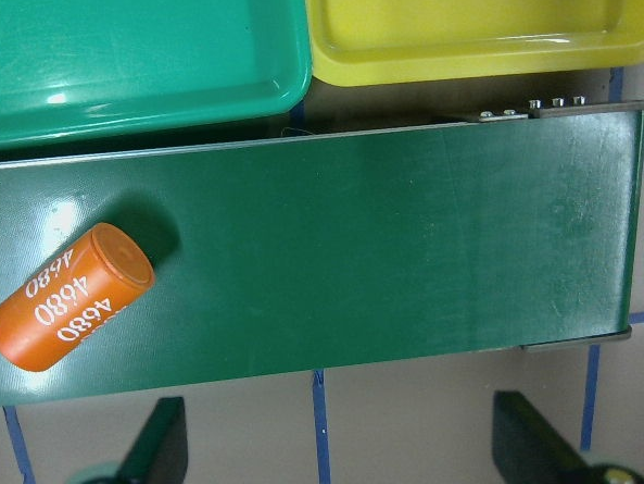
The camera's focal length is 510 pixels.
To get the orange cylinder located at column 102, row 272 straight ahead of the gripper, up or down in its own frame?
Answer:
up
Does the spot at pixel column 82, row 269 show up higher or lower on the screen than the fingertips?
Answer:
Higher
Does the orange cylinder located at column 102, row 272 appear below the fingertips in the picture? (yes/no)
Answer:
No
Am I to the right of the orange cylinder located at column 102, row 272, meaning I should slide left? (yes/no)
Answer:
Yes
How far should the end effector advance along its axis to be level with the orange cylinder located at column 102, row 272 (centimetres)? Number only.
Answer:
10.3
